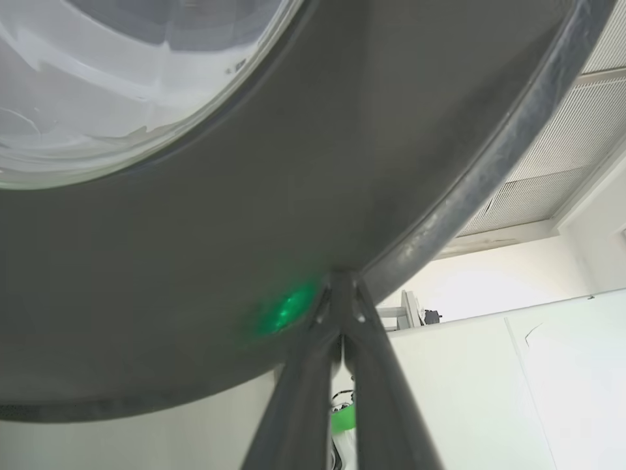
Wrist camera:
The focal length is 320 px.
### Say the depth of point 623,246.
85.9 inches.

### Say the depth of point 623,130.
78.9 inches.

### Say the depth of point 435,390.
53.2 inches.

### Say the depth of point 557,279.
99.9 inches.

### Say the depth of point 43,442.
19.9 inches.

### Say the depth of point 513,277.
104.3 inches.

